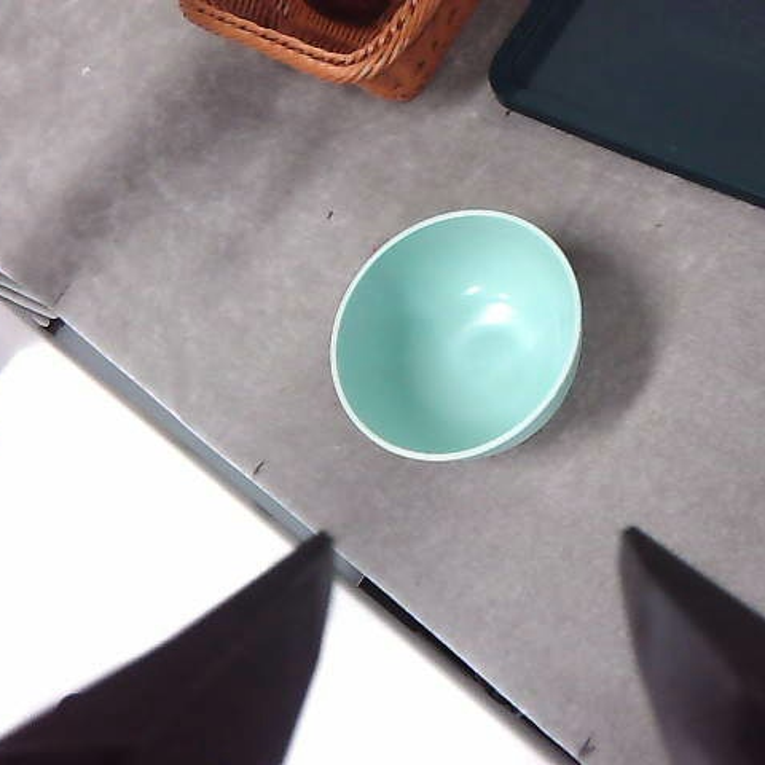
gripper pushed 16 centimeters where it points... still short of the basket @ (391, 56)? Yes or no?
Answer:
Yes
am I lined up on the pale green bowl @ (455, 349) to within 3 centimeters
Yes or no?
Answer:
No
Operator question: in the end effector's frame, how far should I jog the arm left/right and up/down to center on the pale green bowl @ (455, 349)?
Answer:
The gripper should go 0.010 meters left and 0.048 meters down.
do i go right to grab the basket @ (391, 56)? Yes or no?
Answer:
No
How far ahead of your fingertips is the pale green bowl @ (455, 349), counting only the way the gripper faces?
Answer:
I'd say 0.251 meters.
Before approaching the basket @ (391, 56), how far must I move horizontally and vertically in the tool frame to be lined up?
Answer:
The alignment correction needed for the basket @ (391, 56) in the gripper's own frame is 0.044 meters left and 0.094 meters up.
